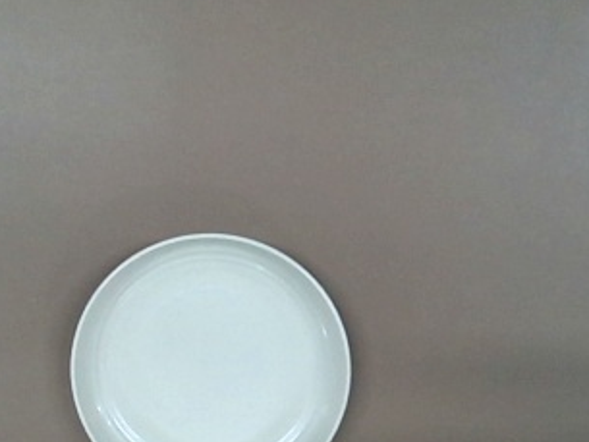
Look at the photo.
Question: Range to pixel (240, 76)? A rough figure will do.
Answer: 54 cm

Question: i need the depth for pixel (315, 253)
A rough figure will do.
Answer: 54 cm

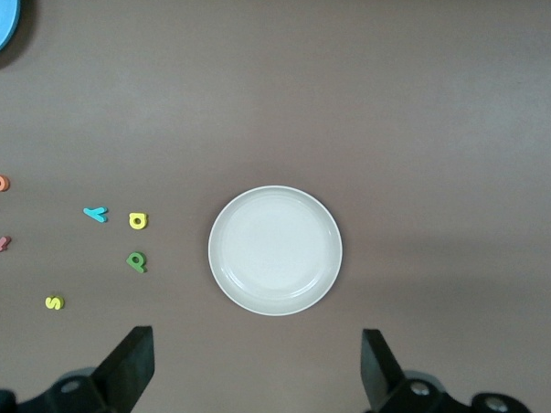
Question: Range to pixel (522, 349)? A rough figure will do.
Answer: 55 cm

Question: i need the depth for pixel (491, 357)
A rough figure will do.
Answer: 55 cm

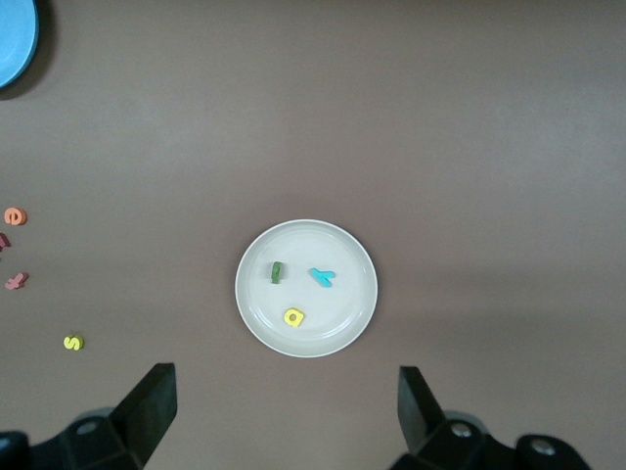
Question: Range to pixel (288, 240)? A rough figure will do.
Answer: 54 cm

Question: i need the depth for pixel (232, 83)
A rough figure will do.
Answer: 52 cm

